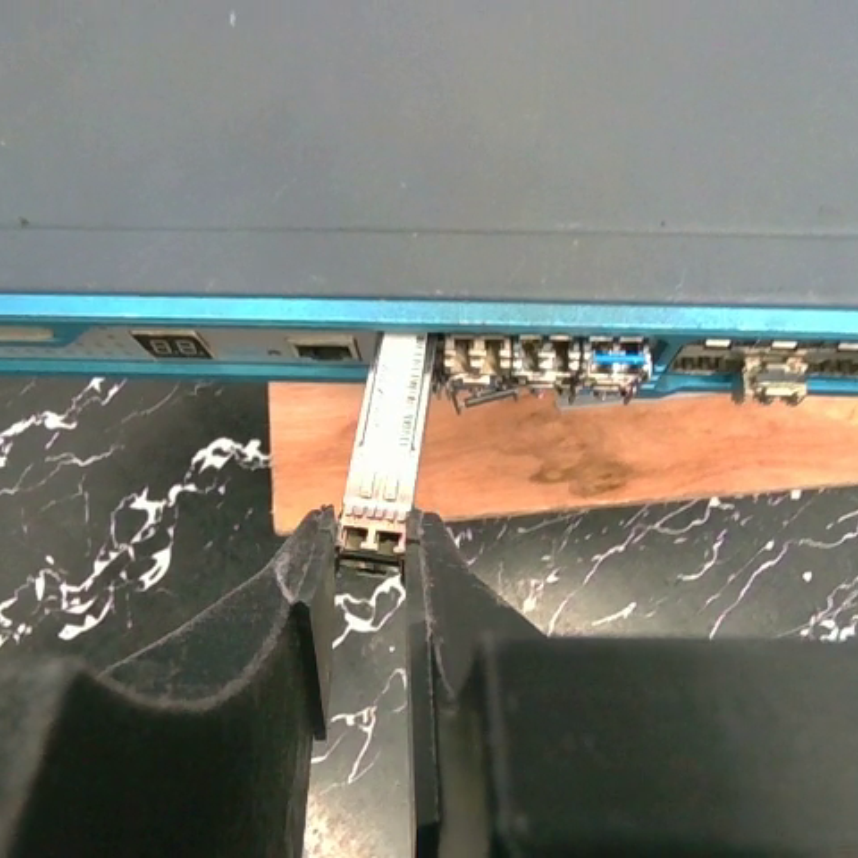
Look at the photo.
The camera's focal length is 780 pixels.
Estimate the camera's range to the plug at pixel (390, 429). Depth: 14.7 cm.
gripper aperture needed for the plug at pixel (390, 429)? Maybe 1.2 cm.
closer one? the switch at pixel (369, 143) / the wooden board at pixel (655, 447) The switch sits closer.
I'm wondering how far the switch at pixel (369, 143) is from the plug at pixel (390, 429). About 6.5 cm, straight-line.
